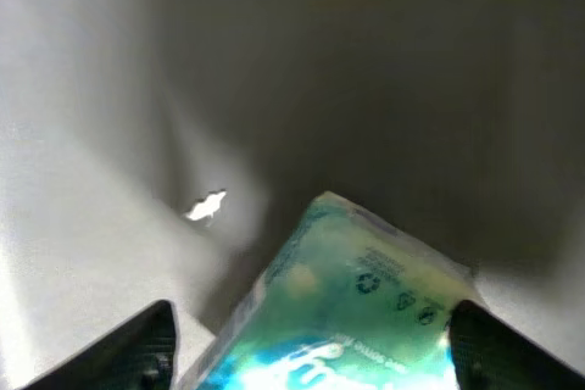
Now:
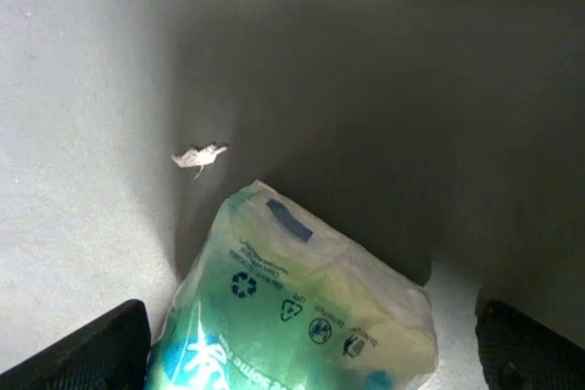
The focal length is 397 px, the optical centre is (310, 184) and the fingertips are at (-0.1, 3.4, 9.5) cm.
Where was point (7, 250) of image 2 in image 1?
[85, 335]
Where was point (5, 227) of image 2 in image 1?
[78, 318]
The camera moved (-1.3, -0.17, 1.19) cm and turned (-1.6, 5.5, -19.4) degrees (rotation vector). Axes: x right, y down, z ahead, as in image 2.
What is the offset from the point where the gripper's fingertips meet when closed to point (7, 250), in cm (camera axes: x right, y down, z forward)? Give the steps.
In image 1: (85, 335)
Lens distortion: small
With the camera's turn undone = (85, 335) rotated by (1.6, -5.5, 19.4) degrees = (-5, 238)
Parallax in x = -5 - 7 = -12 px
Pixels from centre = -5 - 310 = -315 px
Depth = (focal length * move right - pixels from centre * move ahead) / parallax = (397 * (-1.3) - (-315) * 1.19) / (-12) = (-516.1 - (-374.85)) / (-12) = -141.25 / (-12) = 11.8 cm
Right of the camera = (x - centre x) * depth / focal length = (7 - 310) * 11.8 / 397 = -9.0 cm
Down from the camera = (y - centre y) * depth / focal length = (250 - 184) * 11.8 / 397 = 2.0 cm
From the fingertips = (right, down, depth) - fingertips = (-9.0, 2.0, 11.8) - (-0.1, 3.4, 9.5) = (-8.9, -1.4, 2.3) cm
Between the fingers? no
